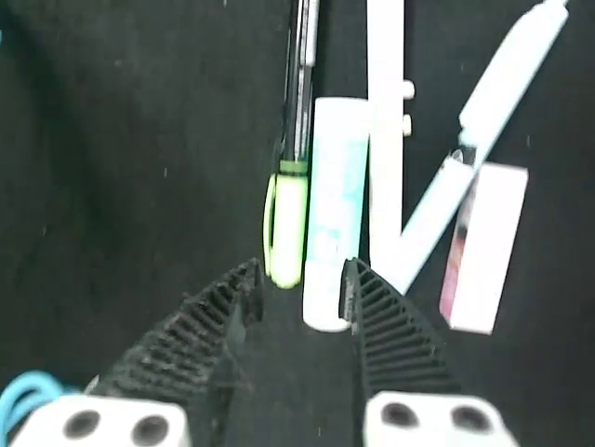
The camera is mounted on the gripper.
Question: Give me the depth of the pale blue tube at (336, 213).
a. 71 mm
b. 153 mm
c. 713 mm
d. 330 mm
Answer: b.

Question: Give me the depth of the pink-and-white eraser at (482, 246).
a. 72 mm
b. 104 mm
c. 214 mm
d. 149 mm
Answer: d.

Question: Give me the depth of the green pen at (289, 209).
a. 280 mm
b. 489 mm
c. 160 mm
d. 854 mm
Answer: c.

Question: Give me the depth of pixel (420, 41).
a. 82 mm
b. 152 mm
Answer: b.

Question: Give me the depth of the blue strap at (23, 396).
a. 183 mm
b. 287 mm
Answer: a.

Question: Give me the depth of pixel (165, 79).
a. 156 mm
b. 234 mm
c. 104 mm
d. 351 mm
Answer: a.

